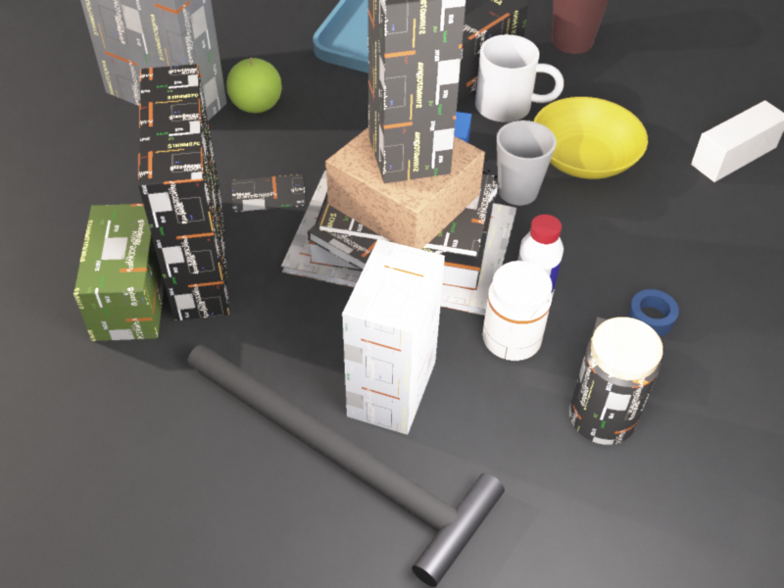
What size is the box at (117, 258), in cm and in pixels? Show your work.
Actual size ≈ 14.3 cm
Endpoints: (116, 205), (120, 339)
Apparent size = √((120 - 116)² + (339 - 205)²) = 134 px
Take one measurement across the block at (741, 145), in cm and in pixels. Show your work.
Actual size ≈ 6.0 cm
Endpoints: (727, 120), (750, 161)
Apparent size = √((750 - 727)² + (161 - 120)²) = 47 px
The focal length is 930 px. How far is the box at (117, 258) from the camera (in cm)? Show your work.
Depth = focal length · actual size / apparent size = 930 · 14.3 / 134 = 99.2 cm
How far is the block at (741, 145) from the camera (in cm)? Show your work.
Depth = focal length · actual size / apparent size = 930 · 6.0 / 47 = 118.7 cm
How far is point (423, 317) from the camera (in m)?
0.810
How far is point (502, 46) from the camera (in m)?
1.196
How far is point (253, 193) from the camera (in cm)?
111.1
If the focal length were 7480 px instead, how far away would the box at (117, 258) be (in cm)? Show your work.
Depth = focal length · actual size / apparent size = 7480 · 14.3 / 134 = 798.2 cm
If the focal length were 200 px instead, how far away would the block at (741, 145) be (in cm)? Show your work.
Depth = focal length · actual size / apparent size = 200 · 6.0 / 47 = 25.5 cm
